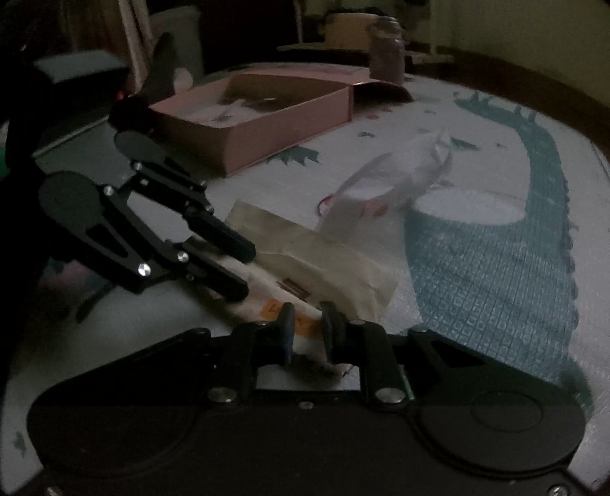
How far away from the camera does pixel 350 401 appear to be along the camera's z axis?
0.179 feet

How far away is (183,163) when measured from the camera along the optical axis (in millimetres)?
373

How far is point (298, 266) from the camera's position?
0.192 metres

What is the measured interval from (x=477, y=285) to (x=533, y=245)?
0.093 m

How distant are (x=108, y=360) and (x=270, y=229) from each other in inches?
6.44

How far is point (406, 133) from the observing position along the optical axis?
38.5cm

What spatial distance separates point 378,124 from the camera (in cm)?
41.5

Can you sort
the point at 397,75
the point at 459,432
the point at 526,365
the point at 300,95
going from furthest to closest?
1. the point at 397,75
2. the point at 300,95
3. the point at 526,365
4. the point at 459,432

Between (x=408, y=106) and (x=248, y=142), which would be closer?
(x=248, y=142)

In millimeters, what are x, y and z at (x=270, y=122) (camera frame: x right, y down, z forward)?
(-44, -150, 319)

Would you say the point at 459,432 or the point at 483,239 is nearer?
the point at 459,432

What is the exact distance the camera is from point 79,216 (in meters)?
0.115

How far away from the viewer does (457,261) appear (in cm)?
20.3

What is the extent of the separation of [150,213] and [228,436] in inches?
12.11

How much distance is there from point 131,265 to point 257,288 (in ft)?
0.282

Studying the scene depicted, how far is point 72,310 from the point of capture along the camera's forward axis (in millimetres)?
195

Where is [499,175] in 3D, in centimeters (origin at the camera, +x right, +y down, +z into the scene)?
(24.4, -9.0, 29.1)
